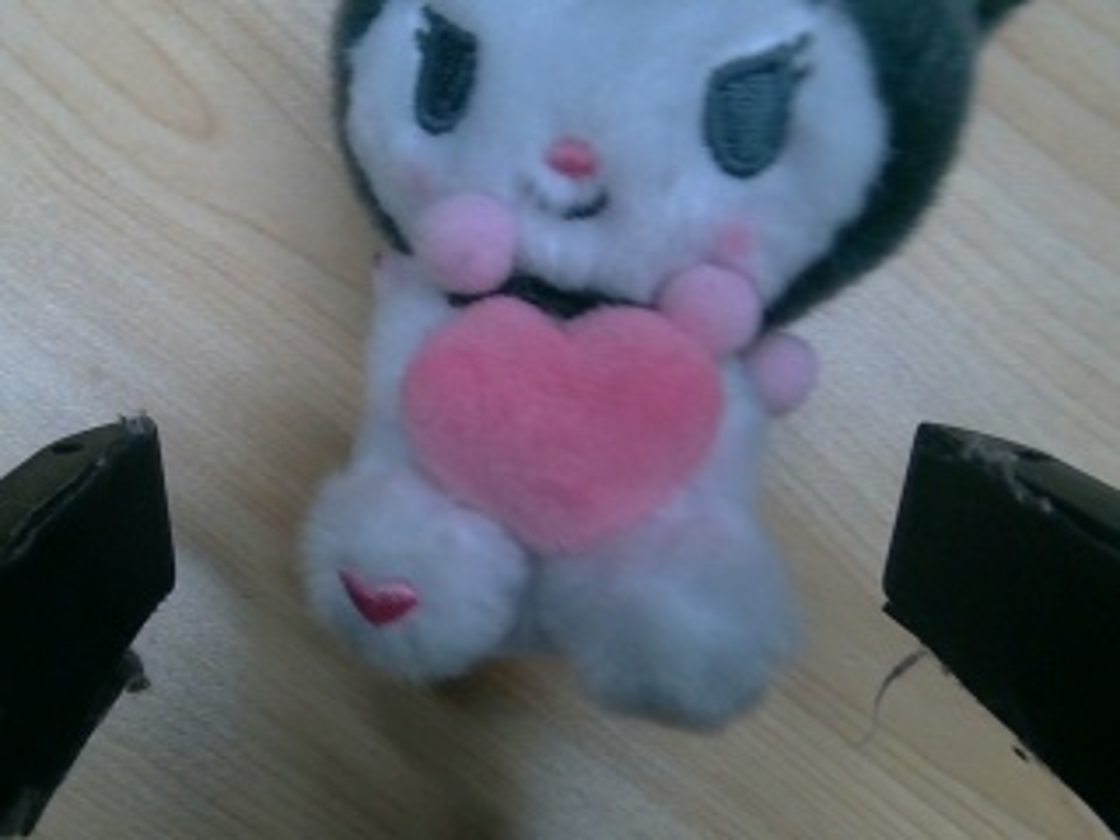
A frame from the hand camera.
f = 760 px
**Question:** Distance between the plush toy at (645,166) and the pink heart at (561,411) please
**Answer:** approx. 2.5 centimeters

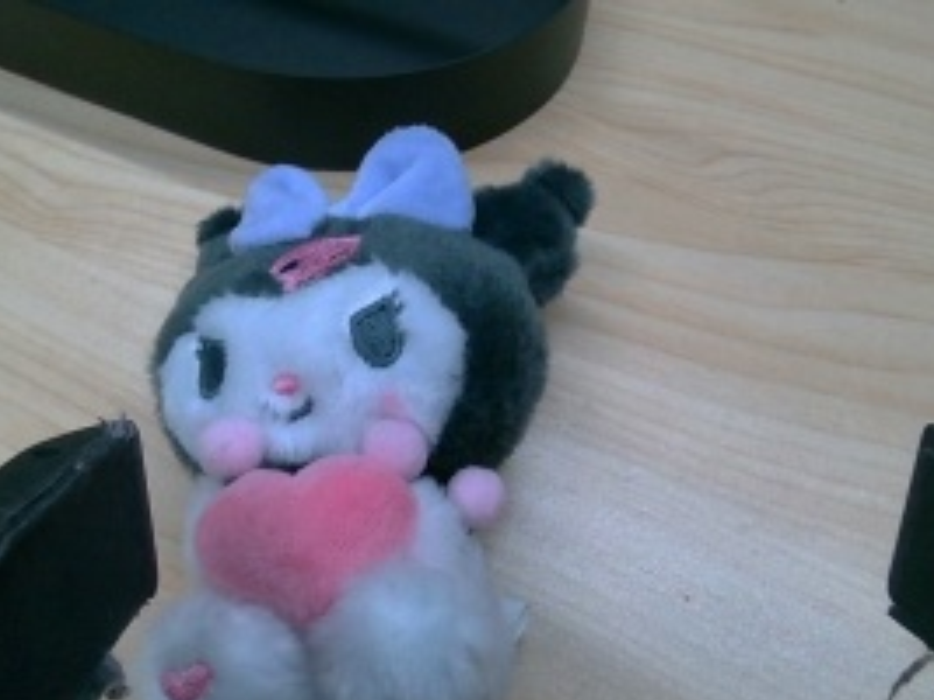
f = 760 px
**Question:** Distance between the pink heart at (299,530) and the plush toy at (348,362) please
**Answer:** approx. 2.9 centimeters

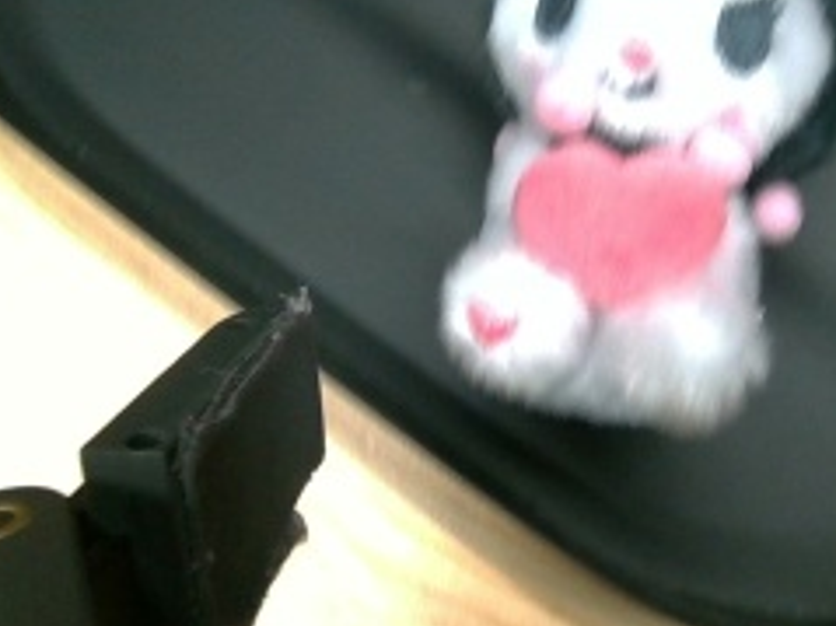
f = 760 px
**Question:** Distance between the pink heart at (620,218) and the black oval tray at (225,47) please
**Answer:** approx. 10.9 centimeters

